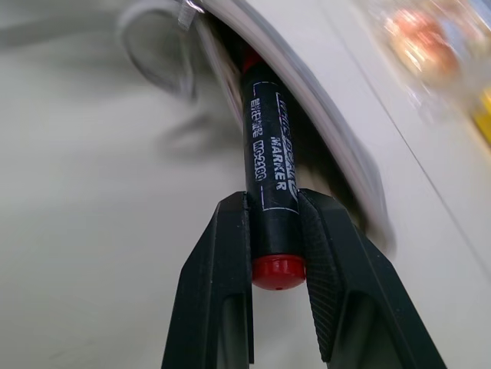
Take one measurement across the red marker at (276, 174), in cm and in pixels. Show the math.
Real size ≈ 1.7 cm
Endpoints: (245, 176), (295, 173)
Size in pixels = √((295 − 245)² + (176 − 173)²) = 50 px
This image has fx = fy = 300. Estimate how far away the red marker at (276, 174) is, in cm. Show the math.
Depth = focal length × real size ÷ size in pixels = 300 × 1.7 ÷ 50 = 10.2 cm
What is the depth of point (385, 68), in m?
0.34
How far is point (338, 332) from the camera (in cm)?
6.4
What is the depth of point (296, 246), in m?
0.08
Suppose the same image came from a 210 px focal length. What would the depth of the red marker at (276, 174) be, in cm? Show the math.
Depth = focal length × real size ÷ size in pixels = 210 × 1.7 ÷ 50 = 7.1 cm
